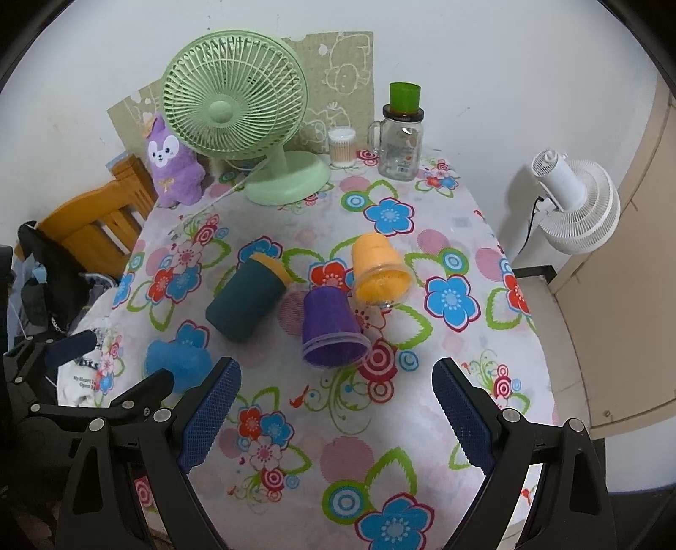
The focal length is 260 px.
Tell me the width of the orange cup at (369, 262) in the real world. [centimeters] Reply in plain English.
About 6.2 centimeters across.
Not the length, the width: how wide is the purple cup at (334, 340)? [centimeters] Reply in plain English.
Something like 5.8 centimeters.
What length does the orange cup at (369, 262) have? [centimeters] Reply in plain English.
About 9.4 centimeters, I think.
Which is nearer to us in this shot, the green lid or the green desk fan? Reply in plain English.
Closer: the green desk fan
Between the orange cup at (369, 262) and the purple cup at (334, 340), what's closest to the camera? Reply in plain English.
The purple cup is in front.
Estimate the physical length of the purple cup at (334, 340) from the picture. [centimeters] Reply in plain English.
Around 9.1 centimeters, longest side.
